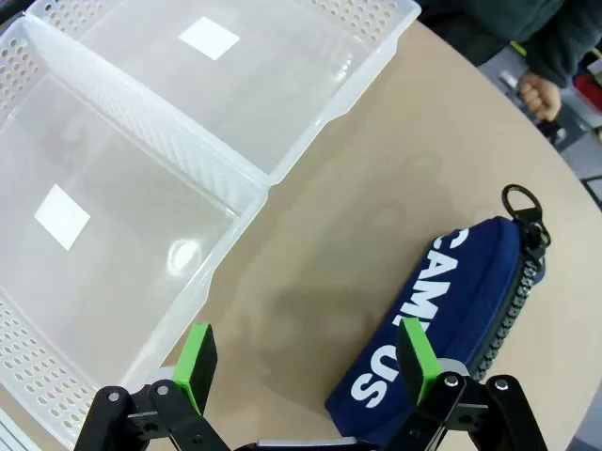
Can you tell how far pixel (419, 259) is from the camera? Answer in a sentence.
From the viewpoint of this photo, pixel (419, 259) is 27.8 cm away.

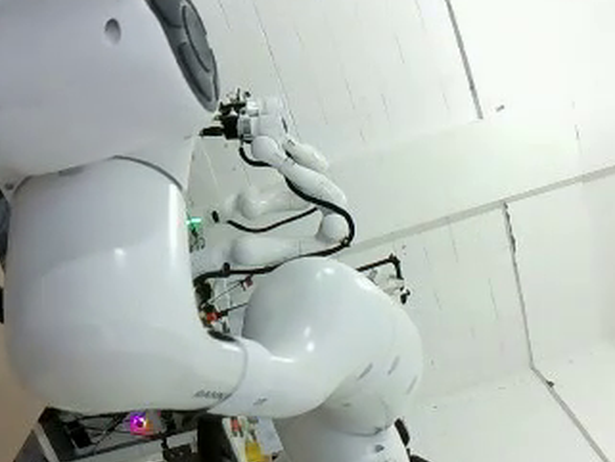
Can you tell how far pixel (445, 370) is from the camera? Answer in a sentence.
From the viewpoint of this photo, pixel (445, 370) is 415.7 cm away.

